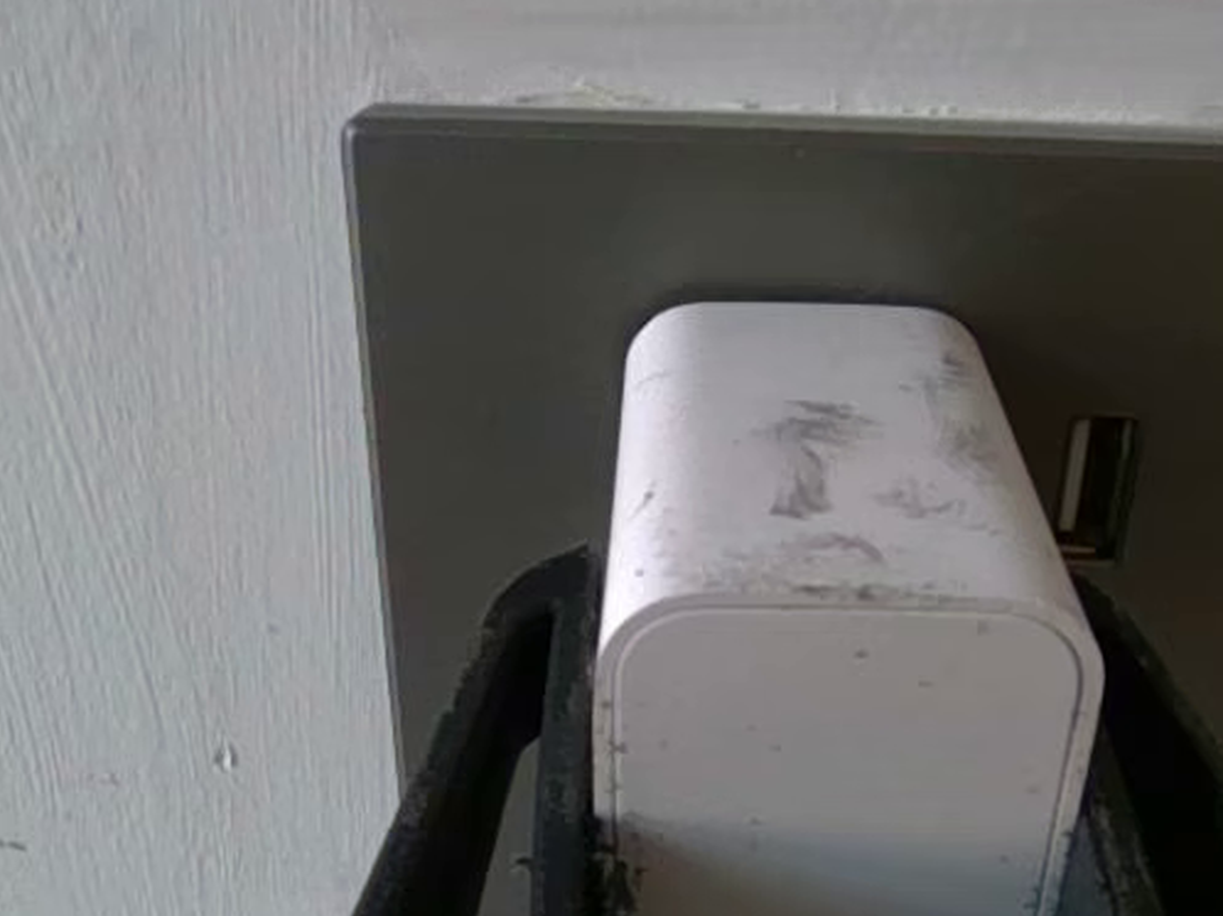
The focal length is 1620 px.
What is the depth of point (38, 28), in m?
0.133
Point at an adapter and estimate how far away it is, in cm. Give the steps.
Position in the image: (841, 755)
Endpoints: (595, 782), (1084, 782)
Apparent size = 1084 - 595 = 489 px
Actual size ≈ 3.0 cm
Depth = focal length × actual size / apparent size = 1620 × 3.0 / 489 = 9.9 cm
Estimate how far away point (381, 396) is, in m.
0.136
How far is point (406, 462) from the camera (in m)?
0.139
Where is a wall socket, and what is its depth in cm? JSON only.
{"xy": [566, 261], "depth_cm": 13.1}
